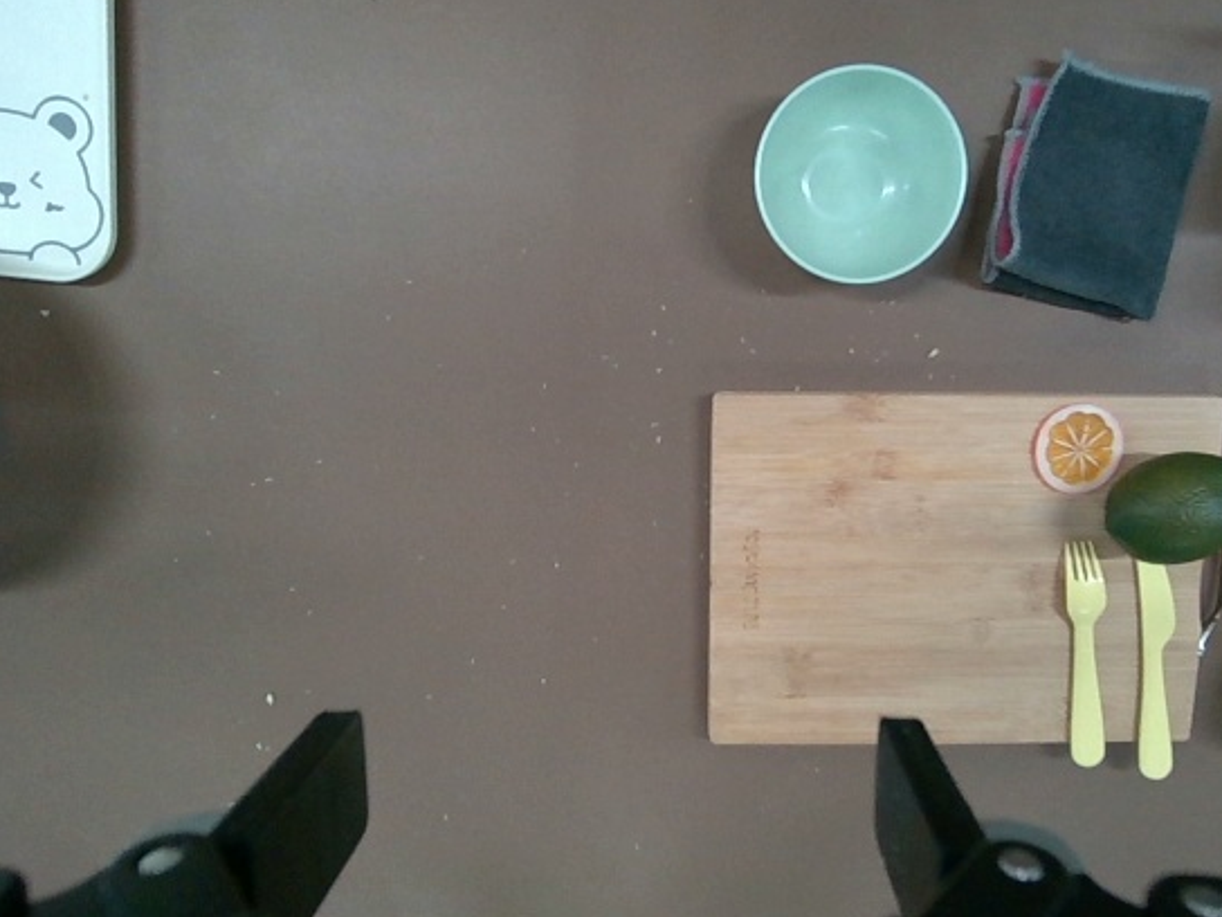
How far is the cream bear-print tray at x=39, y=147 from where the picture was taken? 53.1 centimetres.
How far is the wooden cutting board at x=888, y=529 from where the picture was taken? 55.9 centimetres.
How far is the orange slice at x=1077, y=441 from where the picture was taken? 54.7 centimetres.
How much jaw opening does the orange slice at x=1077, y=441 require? 5.6 centimetres.
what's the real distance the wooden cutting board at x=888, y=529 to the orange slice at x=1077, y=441 13.0 centimetres.
